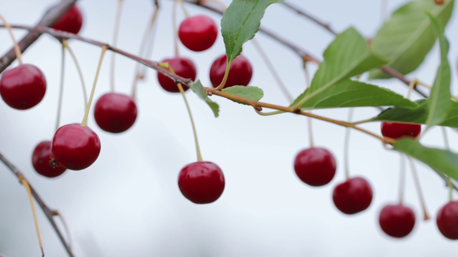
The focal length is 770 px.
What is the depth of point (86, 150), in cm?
28.3
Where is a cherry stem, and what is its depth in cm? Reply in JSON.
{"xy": [188, 107], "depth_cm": 30.6}
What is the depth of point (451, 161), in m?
0.217
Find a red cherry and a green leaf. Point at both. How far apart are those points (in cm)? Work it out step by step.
Red cherry: at (75, 146), depth ~ 28.1 cm
Green leaf: at (356, 97), depth ~ 25.7 cm
Difference in the image plane ~ 10.0 cm
Depth difference = 28.1 - 25.7 = 2.4 cm
Straight-line distance = sqrt(difference in the image plane**2 + depth difference**2) = sqrt(10.0**2 + 2.4**2) = 10.3 cm
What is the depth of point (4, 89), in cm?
32.7
